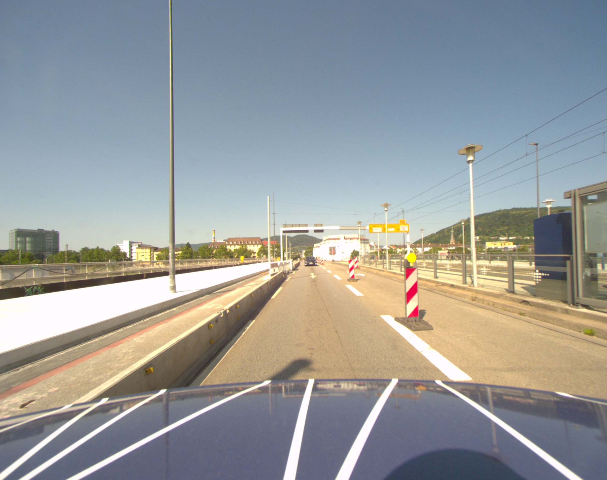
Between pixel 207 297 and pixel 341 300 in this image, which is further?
pixel 207 297

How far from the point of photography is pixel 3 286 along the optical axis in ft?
29.0

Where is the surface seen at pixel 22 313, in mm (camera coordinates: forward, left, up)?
(6934, 7716, -2032)

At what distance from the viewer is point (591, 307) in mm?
4435

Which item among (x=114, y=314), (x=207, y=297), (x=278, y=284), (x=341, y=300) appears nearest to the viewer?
(x=114, y=314)

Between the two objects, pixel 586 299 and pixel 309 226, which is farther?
pixel 309 226

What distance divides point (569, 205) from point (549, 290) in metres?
1.96

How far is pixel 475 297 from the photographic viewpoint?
7.02 metres

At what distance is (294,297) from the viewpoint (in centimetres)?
953

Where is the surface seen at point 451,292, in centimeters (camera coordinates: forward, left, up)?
(825, -511, -181)

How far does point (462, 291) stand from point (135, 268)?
1703cm

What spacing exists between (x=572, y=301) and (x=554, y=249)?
3.98ft

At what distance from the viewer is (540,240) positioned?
5642 millimetres

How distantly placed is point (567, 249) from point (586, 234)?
71cm

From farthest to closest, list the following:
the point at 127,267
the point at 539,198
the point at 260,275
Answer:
the point at 539,198 > the point at 260,275 > the point at 127,267

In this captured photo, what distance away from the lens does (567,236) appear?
16.5ft

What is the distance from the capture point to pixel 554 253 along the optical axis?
527cm

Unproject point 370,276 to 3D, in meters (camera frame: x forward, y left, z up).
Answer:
(16.82, -4.60, -2.51)

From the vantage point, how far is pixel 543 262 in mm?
5314

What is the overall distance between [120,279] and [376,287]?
546 inches

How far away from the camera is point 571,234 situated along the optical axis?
16.1ft

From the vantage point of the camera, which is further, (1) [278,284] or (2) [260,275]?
(2) [260,275]

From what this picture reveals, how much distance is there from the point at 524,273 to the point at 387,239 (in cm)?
809
